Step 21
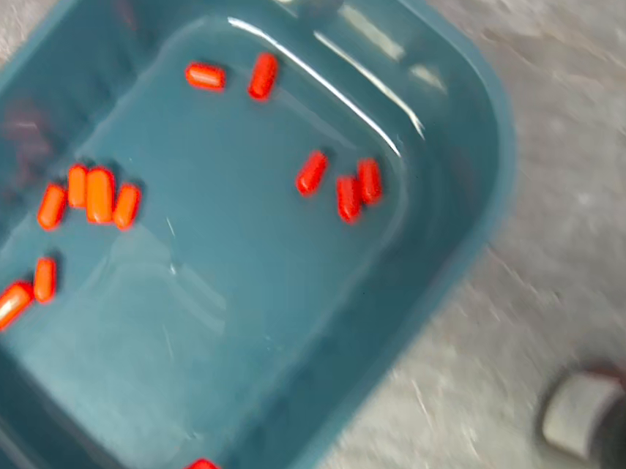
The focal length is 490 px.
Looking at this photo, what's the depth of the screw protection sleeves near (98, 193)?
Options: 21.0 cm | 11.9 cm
21.0 cm
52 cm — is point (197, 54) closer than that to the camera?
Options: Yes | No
Yes
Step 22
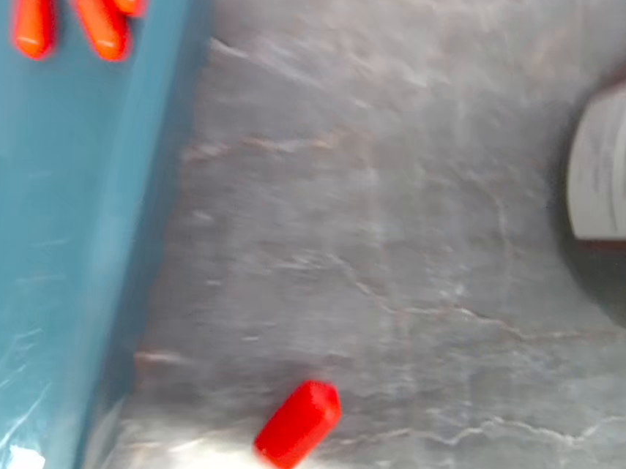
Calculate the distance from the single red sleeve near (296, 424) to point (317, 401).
0.7 cm
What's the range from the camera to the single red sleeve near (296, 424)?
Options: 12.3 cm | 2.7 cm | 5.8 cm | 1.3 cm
12.3 cm
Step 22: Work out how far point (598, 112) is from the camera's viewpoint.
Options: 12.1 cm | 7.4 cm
12.1 cm
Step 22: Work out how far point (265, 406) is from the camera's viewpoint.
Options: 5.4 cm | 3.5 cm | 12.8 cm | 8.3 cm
12.8 cm
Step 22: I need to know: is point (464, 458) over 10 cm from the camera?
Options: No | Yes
Yes
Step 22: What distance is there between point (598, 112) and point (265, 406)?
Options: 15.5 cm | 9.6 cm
9.6 cm
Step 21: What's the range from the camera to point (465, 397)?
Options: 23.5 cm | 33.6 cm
23.5 cm
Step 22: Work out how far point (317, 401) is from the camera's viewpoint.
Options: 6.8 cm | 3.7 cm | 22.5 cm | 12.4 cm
12.4 cm
